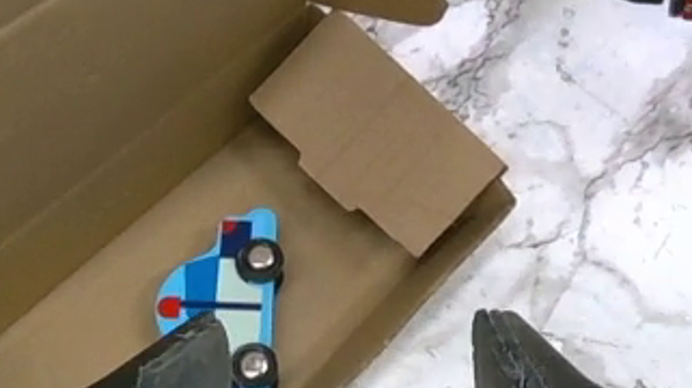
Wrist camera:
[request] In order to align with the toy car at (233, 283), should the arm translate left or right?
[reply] Left
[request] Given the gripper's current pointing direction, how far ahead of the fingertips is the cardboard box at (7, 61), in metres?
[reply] About 0.069m
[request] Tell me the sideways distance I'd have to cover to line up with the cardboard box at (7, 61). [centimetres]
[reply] 7.9cm left
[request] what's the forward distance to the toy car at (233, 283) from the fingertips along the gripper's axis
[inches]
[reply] About 3.7in
